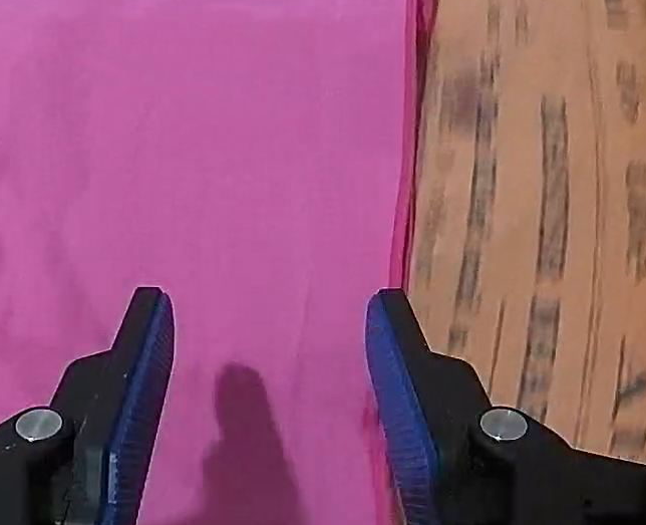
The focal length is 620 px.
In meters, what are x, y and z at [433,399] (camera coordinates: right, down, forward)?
(0.017, 0.021, 0.092)

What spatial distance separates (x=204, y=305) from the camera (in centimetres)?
16.7

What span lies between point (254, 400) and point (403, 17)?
14.5 centimetres

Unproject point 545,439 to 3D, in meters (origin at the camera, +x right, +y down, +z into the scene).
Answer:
(0.031, 0.025, 0.080)

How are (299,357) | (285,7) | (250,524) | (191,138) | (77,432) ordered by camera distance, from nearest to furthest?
(77,432) → (250,524) → (299,357) → (191,138) → (285,7)

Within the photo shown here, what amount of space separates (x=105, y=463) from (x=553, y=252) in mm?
143

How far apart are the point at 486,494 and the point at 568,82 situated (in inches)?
6.69

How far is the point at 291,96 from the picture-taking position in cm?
20.6

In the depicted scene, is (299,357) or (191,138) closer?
(299,357)

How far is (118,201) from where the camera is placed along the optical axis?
18.4 cm

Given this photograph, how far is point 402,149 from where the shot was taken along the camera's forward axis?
0.640 ft

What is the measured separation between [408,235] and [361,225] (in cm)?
1.4

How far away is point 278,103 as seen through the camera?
204mm

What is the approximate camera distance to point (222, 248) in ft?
0.581

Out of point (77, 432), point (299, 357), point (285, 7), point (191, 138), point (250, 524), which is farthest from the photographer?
point (285, 7)

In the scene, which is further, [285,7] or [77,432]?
[285,7]

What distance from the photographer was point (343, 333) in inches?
6.49

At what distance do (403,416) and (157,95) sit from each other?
0.510ft

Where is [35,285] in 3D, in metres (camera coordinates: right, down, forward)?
(-0.082, 0.009, 0.165)

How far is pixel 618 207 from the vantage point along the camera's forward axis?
0.587 ft

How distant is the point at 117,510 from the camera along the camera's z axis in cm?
7.2

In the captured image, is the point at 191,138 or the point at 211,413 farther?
the point at 191,138
